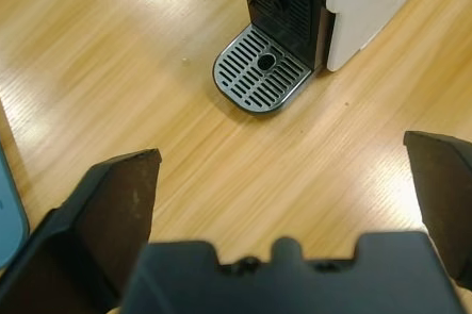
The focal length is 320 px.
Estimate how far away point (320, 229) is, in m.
0.303
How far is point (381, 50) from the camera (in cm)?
34.1
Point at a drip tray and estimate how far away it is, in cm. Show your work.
Location: (256, 72)
Edge pixels: (225, 48), (289, 99)
Apparent size = sqrt((289 - 225)^2 + (99 - 48)^2) = 82 px
Actual size ≈ 8.4 cm
Distance from the camera = focal length * actual size / apparent size = 320 * 8.4 / 82 = 32.8 cm
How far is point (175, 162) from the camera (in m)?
0.321
